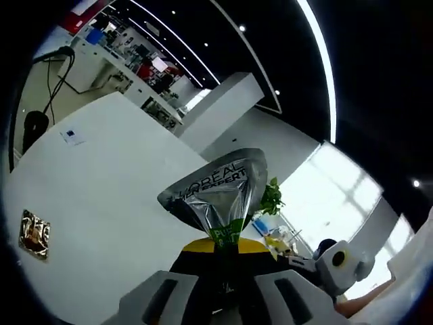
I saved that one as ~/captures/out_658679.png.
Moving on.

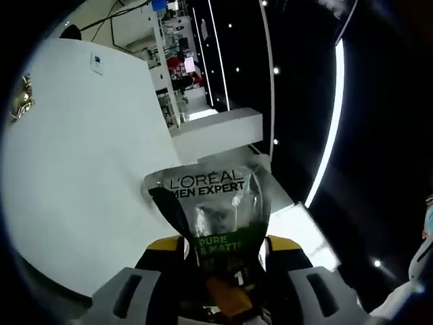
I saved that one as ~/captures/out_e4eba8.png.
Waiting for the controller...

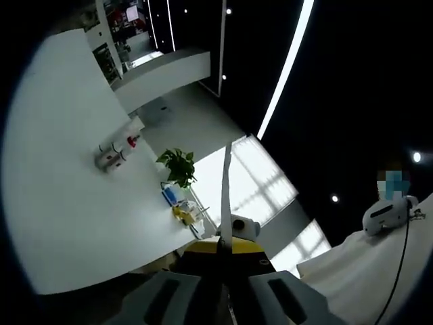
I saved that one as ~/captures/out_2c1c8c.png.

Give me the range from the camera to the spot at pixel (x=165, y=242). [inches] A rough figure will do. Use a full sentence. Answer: From where the picture was taken, the spot at pixel (x=165, y=242) is about 19 inches away.
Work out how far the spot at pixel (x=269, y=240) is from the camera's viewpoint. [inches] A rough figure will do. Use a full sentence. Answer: From where the picture was taken, the spot at pixel (x=269, y=240) is about 95 inches away.
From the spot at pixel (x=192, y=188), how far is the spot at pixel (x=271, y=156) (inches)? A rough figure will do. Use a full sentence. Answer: Measured in 3D, the distance from the spot at pixel (x=192, y=188) to the spot at pixel (x=271, y=156) is 71 inches.
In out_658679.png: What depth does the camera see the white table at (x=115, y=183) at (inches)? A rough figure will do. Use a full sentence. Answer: From the lens, the white table at (x=115, y=183) is about 10 inches away.
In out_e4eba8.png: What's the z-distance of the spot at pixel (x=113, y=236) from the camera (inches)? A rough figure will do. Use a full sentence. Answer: Along the camera's viewing axis, the spot at pixel (x=113, y=236) is 7 inches out.
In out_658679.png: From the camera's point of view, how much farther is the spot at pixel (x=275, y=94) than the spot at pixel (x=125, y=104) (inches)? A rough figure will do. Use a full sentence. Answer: The depth gap between the spot at pixel (x=125, y=104) and the farther spot at pixel (x=275, y=94) is 81 inches.
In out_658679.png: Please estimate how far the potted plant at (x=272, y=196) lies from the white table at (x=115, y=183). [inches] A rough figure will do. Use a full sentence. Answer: Measured point to point, the potted plant at (x=272, y=196) and the white table at (x=115, y=183) are 45 inches apart.
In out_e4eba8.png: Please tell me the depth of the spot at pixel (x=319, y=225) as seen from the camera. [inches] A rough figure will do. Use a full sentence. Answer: The camera is separated from the spot at pixel (x=319, y=225) by 90 inches.
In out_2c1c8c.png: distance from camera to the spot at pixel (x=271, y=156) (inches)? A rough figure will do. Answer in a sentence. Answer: The distance between the camera and the spot at pixel (x=271, y=156) comes out to 119 inches.
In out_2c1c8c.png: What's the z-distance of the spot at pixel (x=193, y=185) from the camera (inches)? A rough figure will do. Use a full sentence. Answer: The camera is separated from the spot at pixel (x=193, y=185) by 105 inches.
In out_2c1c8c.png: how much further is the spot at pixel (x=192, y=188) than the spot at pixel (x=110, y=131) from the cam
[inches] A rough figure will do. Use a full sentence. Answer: How much farther the spot at pixel (x=192, y=188) is than the spot at pixel (x=110, y=131) from the camera: 85 inches.
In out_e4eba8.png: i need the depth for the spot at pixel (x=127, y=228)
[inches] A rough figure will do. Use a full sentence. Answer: The range from the camera to the spot at pixel (x=127, y=228) is 9 inches.
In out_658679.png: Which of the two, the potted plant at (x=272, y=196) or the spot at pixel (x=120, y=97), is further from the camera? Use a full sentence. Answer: Comparing the potted plant at (x=272, y=196) with the spot at pixel (x=120, y=97), the object at greater depth is the potted plant at (x=272, y=196).
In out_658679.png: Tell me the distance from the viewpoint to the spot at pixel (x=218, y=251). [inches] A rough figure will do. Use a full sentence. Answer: Looking through the camera, the spot at pixel (x=218, y=251) is about 3 inches away.
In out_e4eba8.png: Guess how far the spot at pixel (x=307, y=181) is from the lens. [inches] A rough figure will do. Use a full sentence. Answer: Along the camera's viewing axis, the spot at pixel (x=307, y=181) is 102 inches out.
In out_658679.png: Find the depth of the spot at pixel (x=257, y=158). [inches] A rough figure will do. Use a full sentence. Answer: Measured from the camera, the spot at pixel (x=257, y=158) is 5 inches away.
